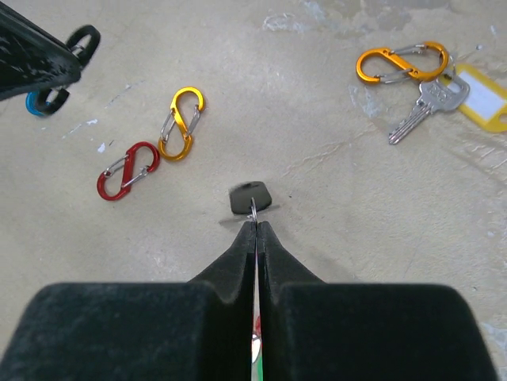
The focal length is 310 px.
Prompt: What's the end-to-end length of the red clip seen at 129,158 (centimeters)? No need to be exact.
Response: 5 centimeters

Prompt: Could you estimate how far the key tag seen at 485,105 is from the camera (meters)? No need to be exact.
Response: 0.18 meters

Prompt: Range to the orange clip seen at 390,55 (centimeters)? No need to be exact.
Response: 19 centimeters

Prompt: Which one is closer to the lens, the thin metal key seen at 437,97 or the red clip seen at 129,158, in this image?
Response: The thin metal key

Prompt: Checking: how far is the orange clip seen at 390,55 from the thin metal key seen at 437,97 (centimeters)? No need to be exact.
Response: 4 centimeters

